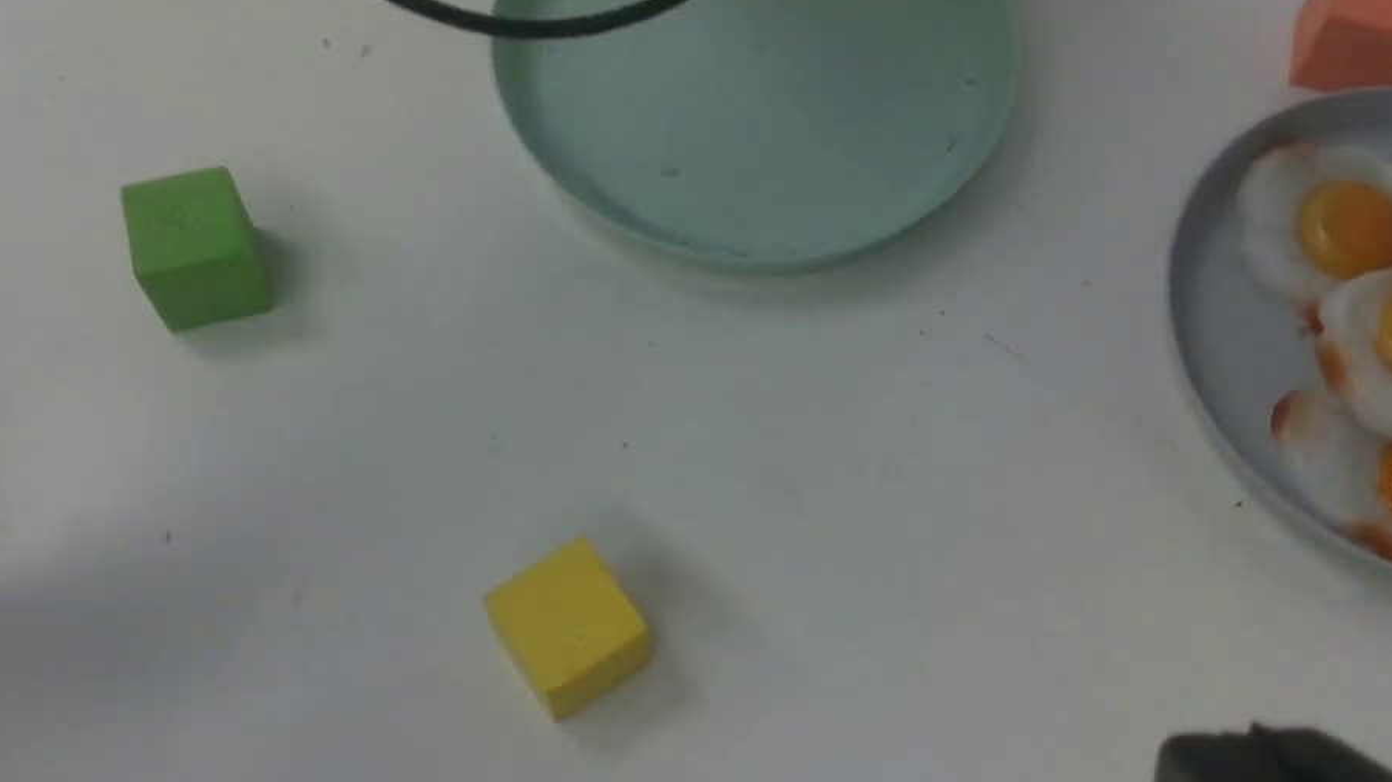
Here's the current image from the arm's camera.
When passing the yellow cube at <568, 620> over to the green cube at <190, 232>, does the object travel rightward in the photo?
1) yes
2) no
2)
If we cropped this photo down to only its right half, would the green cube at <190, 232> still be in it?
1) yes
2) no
2)
